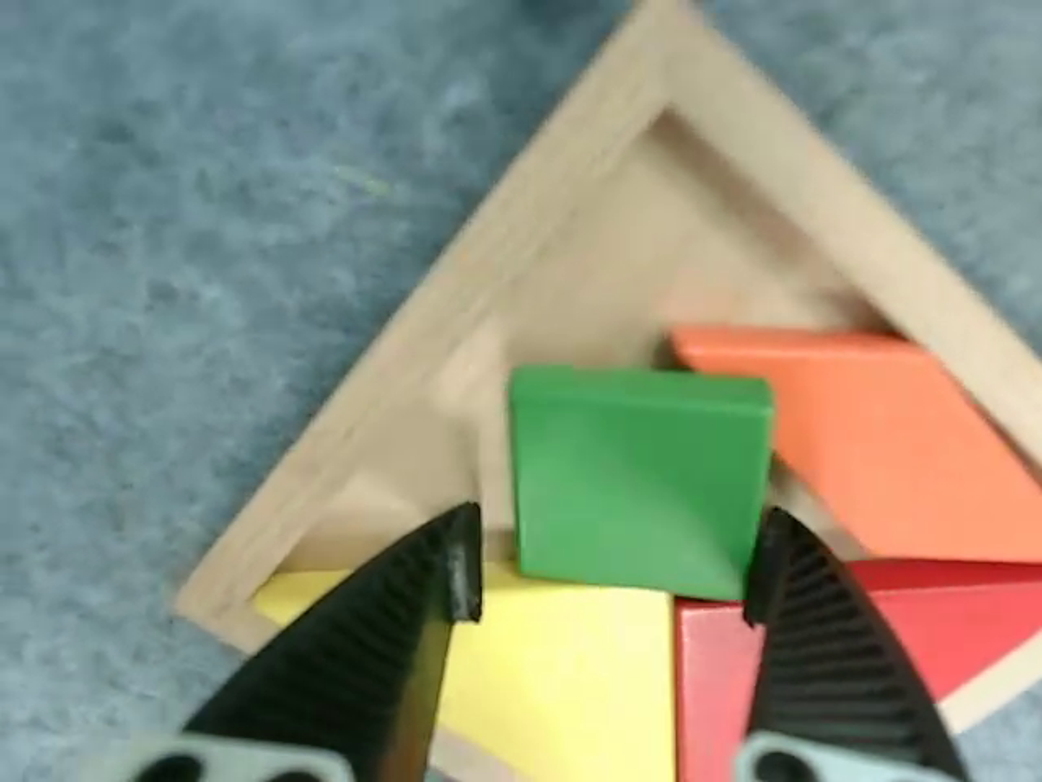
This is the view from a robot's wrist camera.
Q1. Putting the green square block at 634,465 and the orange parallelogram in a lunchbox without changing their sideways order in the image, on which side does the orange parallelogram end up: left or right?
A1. Right.

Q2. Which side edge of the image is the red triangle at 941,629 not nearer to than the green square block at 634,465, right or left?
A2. Left.

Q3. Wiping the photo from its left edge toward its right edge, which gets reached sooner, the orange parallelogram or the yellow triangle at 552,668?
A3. The yellow triangle.

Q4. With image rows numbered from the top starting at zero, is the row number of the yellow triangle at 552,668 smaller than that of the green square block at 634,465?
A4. No.

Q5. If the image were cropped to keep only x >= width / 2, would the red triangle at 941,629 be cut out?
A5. No.

